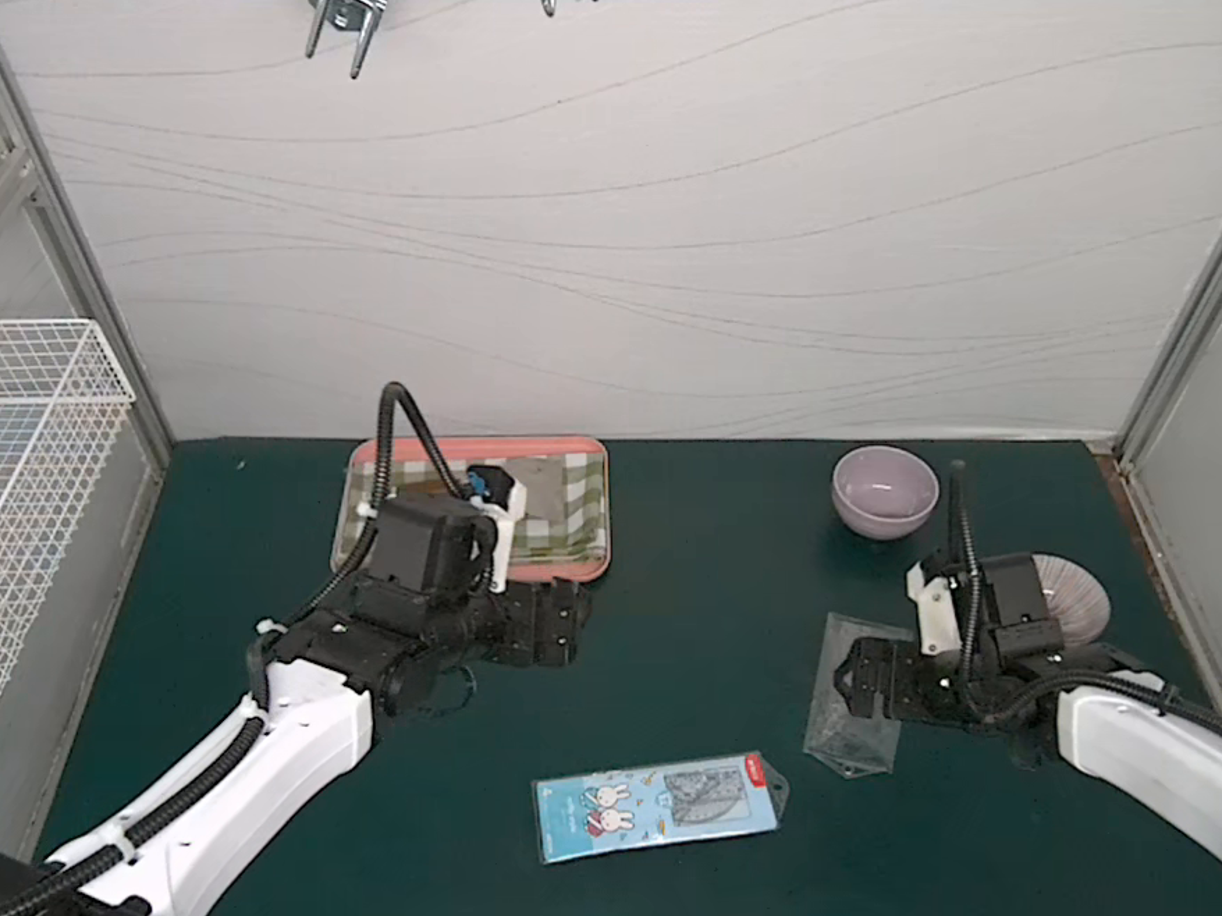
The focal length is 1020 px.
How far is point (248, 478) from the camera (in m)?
1.217
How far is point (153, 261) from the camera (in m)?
1.050
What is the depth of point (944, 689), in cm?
79.7
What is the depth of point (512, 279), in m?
1.098
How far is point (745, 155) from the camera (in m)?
0.990
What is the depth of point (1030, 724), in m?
0.672
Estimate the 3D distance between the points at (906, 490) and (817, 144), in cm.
38.9
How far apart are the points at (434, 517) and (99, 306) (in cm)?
64.4
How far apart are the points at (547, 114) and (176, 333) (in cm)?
49.3
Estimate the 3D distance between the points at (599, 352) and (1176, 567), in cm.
71.5
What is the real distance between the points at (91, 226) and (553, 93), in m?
0.489
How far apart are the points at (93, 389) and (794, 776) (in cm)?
68.5
